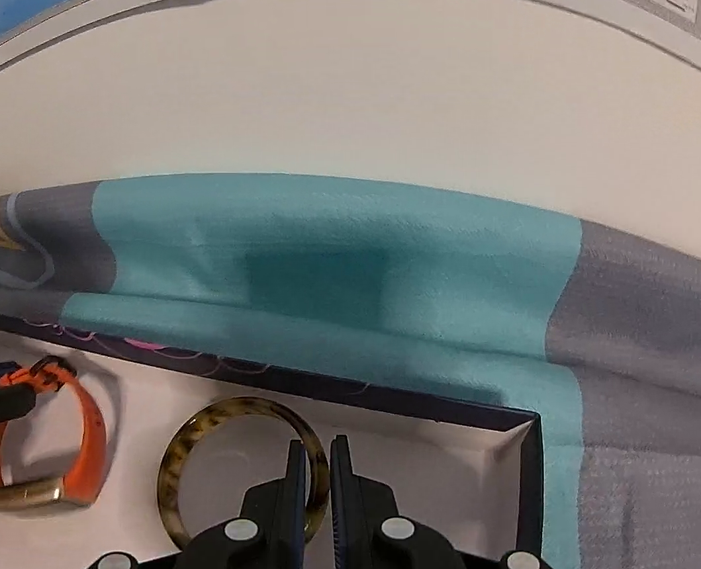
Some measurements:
Query: please estimate depth for the box floor at (445,490)
(in mm) Roughly is fine. Tell me briefly.
Result: Approximately 125 mm.
Query: Check whether the spot at (289,272) lies at a greater depth than the spot at (561,46).
Result: yep
Query: Checking: how far is the watch at (81,457) from my camera right now, in mm? Roughly is fine. Tell me briefly.
Result: Estimated at 112 mm.
